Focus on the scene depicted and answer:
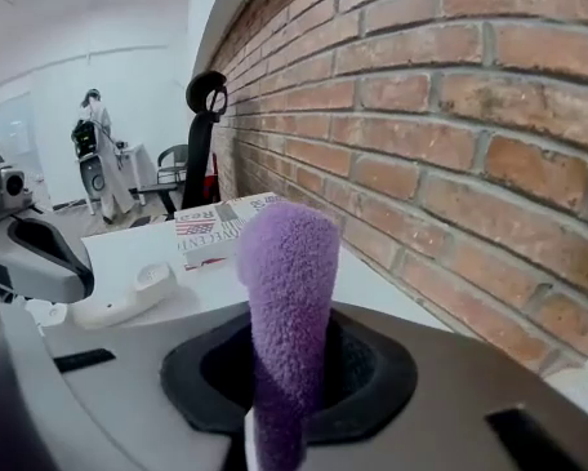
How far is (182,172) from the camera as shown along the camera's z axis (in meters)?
2.579

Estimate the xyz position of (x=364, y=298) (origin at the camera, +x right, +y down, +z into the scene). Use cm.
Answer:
(10.1, 9.3, 27.3)

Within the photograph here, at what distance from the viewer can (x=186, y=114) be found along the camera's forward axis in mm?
2279

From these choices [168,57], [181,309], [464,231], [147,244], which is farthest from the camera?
[168,57]

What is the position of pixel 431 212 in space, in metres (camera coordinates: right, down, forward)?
(0.172, -0.024, 0.213)

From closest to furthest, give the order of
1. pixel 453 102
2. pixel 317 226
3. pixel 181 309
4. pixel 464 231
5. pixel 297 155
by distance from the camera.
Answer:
1. pixel 317 226
2. pixel 453 102
3. pixel 464 231
4. pixel 181 309
5. pixel 297 155

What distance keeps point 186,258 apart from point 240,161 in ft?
2.308

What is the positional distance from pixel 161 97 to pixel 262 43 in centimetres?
272.5

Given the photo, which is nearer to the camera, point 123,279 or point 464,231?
point 464,231

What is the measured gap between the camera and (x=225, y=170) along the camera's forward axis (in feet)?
4.180

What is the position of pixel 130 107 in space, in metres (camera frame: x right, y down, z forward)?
(-2.324, -1.690, 1.870)

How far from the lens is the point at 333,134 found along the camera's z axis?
1.046 ft

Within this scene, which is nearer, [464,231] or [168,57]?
[464,231]

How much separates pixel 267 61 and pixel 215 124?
1.035 m

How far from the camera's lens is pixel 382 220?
0.934ft

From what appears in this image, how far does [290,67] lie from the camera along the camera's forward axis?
1.175ft

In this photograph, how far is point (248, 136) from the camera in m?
0.704

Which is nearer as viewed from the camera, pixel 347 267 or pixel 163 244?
pixel 347 267

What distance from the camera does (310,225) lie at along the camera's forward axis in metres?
0.077

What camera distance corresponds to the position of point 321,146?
355 millimetres

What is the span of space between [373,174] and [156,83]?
3275 millimetres

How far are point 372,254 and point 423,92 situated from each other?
0.254 meters

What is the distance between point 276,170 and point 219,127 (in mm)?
957
